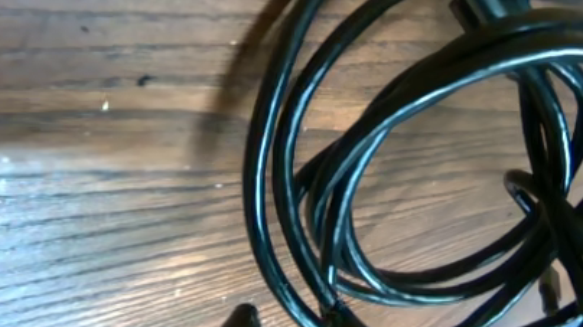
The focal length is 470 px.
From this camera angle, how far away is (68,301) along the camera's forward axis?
11.1 cm

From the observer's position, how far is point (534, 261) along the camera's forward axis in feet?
0.486

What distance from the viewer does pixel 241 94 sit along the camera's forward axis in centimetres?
10.8

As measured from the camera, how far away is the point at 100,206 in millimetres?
102

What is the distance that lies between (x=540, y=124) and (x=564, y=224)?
3.0cm

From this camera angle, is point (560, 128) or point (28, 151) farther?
point (560, 128)

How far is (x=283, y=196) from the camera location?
4.48 inches

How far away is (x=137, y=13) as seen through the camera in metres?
0.084

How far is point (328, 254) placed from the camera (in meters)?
0.125

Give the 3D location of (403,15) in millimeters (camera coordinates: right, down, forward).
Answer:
(30, -40, 127)

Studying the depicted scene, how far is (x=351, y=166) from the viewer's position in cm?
11.2

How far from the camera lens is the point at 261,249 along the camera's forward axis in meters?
0.117

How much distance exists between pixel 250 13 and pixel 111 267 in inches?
2.67

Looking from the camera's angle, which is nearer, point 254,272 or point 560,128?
point 560,128

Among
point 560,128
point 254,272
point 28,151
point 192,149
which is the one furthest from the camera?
point 254,272

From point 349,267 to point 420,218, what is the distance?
8.3 centimetres

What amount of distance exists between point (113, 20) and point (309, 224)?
0.223 ft

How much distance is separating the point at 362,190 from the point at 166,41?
0.095 metres

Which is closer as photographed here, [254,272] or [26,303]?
[26,303]

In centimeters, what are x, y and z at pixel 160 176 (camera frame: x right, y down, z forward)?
(-3.0, 0.3, 10.7)

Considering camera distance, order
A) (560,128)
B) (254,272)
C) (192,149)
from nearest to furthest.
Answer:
(192,149) → (560,128) → (254,272)

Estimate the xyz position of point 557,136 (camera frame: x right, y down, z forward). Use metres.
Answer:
(0.076, -0.008, 0.133)

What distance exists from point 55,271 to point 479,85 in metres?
0.151
